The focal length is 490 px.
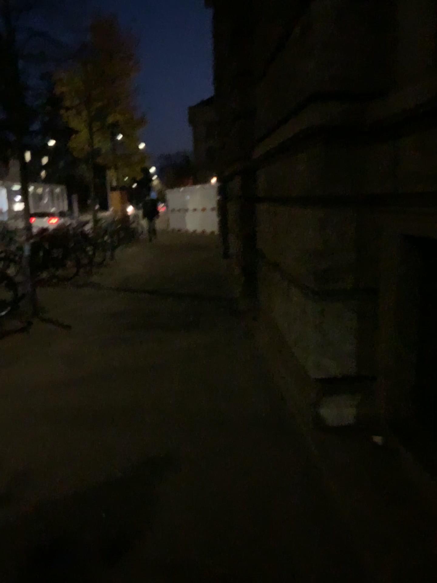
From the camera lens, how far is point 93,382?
12.3 ft

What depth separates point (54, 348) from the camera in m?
4.73

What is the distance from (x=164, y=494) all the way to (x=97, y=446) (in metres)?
0.65

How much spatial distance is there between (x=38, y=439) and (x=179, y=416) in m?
0.85

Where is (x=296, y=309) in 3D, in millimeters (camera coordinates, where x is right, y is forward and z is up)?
(482, 3002, -151)

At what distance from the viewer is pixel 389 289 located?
2.55m

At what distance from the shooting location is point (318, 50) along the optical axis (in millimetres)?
2471

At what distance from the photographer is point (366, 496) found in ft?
6.98

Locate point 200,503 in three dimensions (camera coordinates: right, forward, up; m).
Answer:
(-0.08, 2.20, -0.98)

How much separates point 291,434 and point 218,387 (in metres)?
0.89

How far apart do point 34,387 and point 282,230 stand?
223 centimetres

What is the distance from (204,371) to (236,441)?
1.18 m

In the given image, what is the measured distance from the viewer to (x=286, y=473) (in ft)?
7.81

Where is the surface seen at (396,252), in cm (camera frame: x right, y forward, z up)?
(91, 250, 17)

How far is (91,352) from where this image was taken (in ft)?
14.8

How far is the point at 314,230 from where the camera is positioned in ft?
8.84

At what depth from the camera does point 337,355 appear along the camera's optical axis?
107 inches
